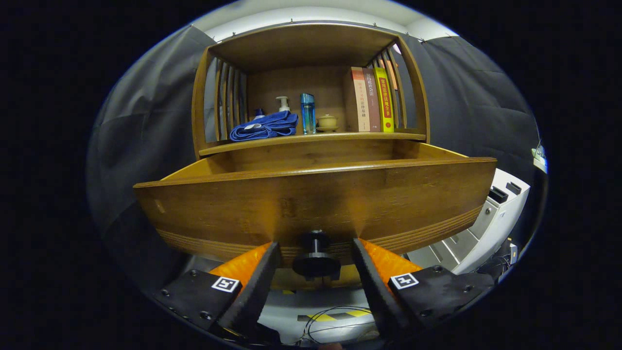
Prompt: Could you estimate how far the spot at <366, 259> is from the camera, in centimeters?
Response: 10.3 centimeters from the camera.

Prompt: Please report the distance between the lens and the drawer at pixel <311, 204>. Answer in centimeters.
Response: Somewhere near 12.9 centimeters.

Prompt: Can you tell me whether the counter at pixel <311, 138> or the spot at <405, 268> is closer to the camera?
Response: Closer: the spot at <405, 268>

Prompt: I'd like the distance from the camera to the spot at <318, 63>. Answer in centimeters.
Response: Depth: 52.0 centimeters.

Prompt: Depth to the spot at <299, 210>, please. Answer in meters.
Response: Maybe 0.131 meters.

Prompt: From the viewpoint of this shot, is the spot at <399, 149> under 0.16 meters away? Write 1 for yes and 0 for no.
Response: 0

